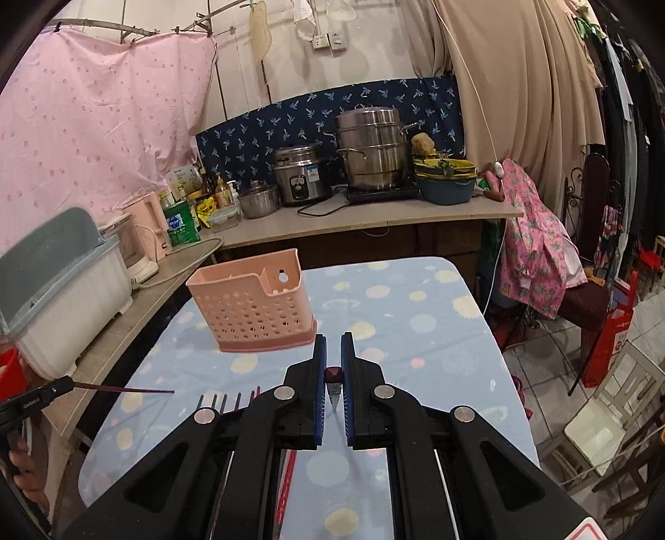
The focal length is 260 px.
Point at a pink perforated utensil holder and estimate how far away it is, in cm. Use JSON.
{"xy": [252, 302], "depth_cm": 37.3}
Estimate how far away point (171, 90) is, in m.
0.830
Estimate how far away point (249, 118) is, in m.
1.110
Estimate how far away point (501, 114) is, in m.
0.829
